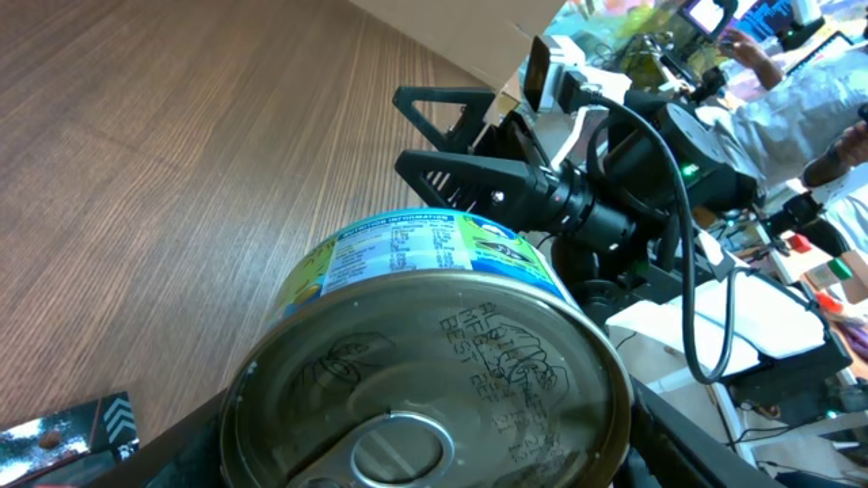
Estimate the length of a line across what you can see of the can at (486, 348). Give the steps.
True size ≈ 5.9 cm
Endpoints: (255, 348), (612, 348)
Size in the image = 612 − 255 = 357 px
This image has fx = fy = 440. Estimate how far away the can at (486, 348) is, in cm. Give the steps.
Distance = focal length × true size ÷ size in the image = 440 × 5.9 ÷ 357 = 7.3 cm
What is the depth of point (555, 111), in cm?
28.9
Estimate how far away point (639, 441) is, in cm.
7.8
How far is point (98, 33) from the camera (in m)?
0.430
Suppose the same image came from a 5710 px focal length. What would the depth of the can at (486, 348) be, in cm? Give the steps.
Distance = focal length × true size ÷ size in the image = 5710 × 5.9 ÷ 357 = 94.4 cm
